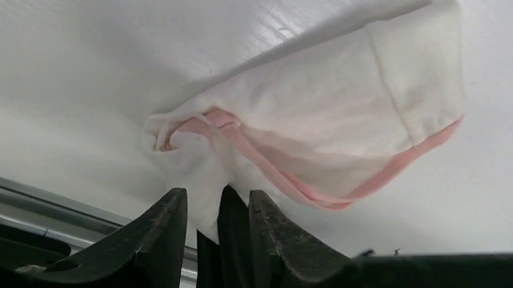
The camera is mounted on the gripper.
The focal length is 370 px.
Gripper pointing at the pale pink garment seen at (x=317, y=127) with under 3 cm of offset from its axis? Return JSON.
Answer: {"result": false}
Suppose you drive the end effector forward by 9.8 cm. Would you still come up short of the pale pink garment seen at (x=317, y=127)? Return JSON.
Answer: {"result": false}
